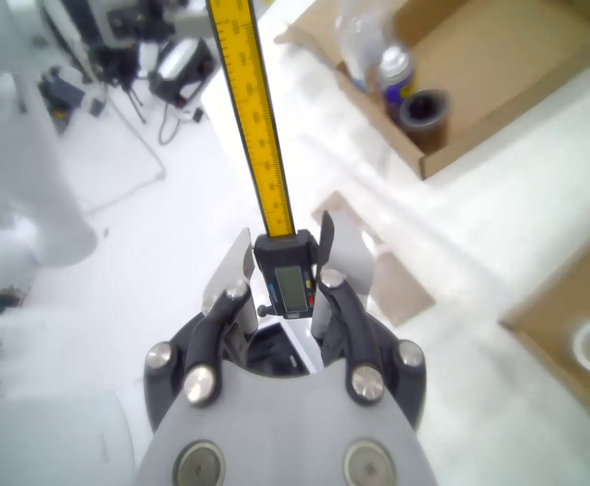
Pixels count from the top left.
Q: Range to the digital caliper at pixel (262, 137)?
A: 9.5cm
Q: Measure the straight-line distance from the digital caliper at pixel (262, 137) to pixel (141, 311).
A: 216.5cm
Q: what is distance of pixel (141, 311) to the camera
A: 176.8cm
